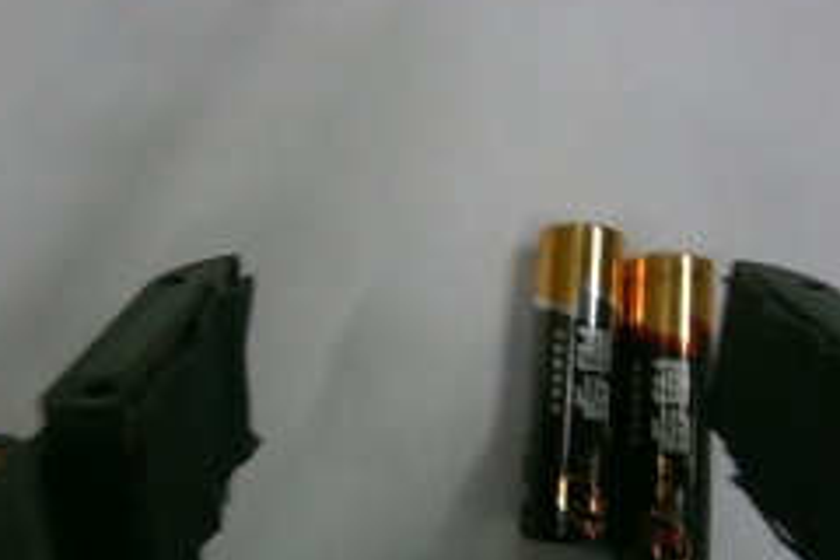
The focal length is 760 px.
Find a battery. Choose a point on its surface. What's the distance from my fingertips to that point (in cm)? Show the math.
Where the fingertips would meet: pixel (477, 338), depth ≈ 11.4 cm
Battery: pixel (579, 246), depth ≈ 12.0 cm
Forward = object depth − fingertip depth = 12.0 − 11.4 = 0.6 cm
Right of the fingertips ≈ 1.7 cm
Down from the fingertips ≈ -1.4 cm
Distance = √(forward² + right² + down²) = √(0.6² + 1.7² + (-1.4)²) = 2.3 cm
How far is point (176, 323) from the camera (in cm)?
8.0
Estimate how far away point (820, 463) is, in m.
0.078
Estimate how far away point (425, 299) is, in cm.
12.8
